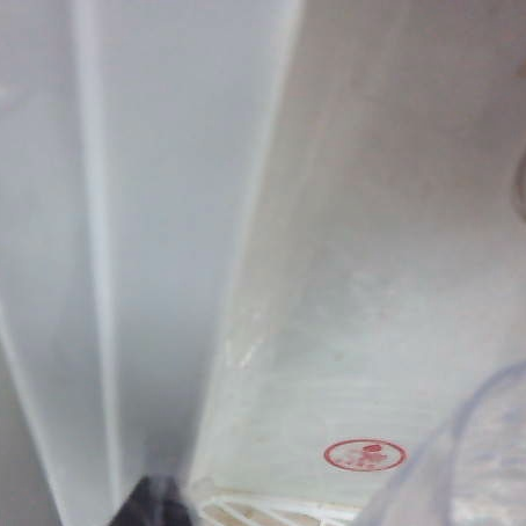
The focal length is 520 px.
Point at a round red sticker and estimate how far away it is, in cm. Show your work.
Position in the image: (365, 454)
Endpoints: (325, 453), (406, 457)
Size in the image = sqrt((406 - 325)^2 + (457 - 453)^2) = 81 px
Real size: about 2.6 cm
Distance = focal length * real size / size in the image = 520 * 2.6 / 81 = 16.7 cm
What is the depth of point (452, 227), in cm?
9.9
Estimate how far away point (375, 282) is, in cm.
11.1
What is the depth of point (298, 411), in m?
0.157
